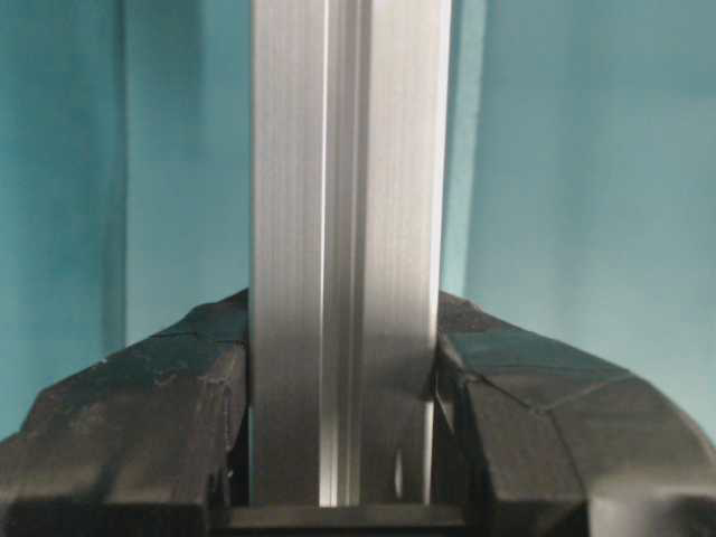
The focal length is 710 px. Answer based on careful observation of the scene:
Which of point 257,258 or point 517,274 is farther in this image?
point 517,274

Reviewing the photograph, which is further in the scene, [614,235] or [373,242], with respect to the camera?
[614,235]

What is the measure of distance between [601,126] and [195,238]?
220 mm

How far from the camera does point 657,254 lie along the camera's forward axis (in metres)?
0.375

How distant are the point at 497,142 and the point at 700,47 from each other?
4.42 inches

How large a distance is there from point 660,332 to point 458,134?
15.2 cm

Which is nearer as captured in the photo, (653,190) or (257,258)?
(257,258)

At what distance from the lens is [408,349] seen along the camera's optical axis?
11.2 cm

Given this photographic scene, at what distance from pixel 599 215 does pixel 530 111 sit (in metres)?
0.066

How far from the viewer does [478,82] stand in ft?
1.207

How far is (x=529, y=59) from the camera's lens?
14.41 inches

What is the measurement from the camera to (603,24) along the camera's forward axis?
362mm

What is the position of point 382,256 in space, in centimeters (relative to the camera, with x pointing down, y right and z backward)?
(-0.1, 0.6, -11.0)

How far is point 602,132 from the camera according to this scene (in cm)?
36.8

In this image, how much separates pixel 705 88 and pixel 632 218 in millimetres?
74

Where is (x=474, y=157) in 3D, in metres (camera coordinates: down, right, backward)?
(-0.056, 0.068, -0.375)

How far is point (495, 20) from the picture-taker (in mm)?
365

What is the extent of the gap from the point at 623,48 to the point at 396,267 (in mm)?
306

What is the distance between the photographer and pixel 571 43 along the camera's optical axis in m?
0.364

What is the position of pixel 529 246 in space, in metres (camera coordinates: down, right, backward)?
(-0.009, 0.099, -0.381)

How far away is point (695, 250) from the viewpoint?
0.373 metres
